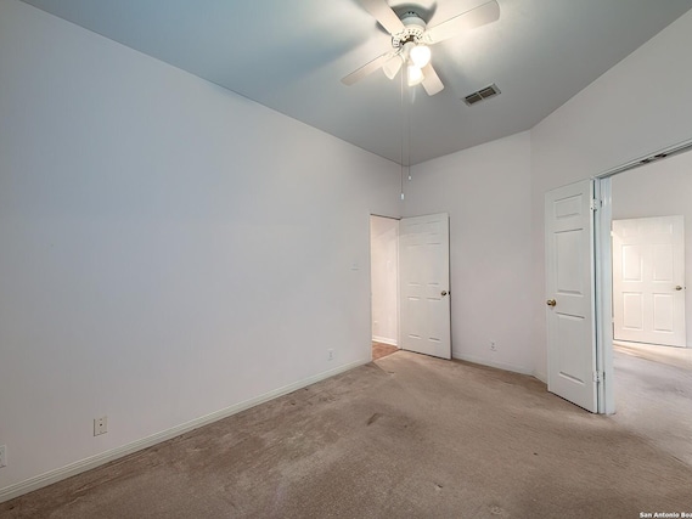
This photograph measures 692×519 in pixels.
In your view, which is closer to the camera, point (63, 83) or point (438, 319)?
point (63, 83)

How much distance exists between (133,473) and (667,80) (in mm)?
4416

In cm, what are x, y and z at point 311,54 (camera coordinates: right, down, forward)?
(-25, -155, 231)

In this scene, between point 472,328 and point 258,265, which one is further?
point 472,328

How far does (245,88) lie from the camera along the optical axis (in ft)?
9.19

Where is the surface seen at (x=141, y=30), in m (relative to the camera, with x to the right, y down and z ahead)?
(-1.39, -1.56, 2.14)

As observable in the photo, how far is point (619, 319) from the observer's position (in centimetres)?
503

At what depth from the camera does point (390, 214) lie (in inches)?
182

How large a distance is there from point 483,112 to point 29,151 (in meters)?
3.70

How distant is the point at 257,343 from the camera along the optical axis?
118 inches

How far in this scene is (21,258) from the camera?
1917 mm

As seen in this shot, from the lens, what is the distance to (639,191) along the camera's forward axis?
4.94m

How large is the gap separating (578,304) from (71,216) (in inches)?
162

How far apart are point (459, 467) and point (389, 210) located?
3366 millimetres

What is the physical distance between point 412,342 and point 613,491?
9.74ft

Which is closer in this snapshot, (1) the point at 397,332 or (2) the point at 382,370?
(2) the point at 382,370

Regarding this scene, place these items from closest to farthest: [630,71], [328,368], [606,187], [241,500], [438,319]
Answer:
[241,500], [630,71], [606,187], [328,368], [438,319]

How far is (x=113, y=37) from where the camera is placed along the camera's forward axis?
7.23 ft

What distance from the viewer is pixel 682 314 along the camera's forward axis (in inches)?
178

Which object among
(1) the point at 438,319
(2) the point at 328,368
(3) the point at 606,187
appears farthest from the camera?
(1) the point at 438,319

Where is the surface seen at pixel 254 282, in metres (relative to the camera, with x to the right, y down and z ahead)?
(-0.88, 0.23, 3.01)

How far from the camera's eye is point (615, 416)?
8.43 feet

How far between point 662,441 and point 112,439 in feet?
13.0
